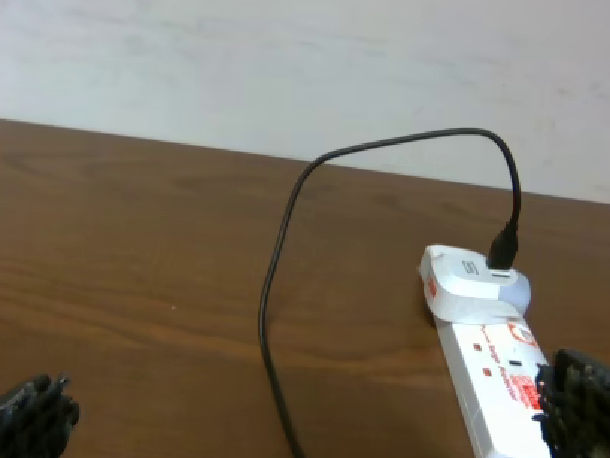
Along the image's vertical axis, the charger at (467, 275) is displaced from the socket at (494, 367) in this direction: up.
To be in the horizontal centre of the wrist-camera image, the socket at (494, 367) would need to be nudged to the left.
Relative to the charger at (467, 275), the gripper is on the left.
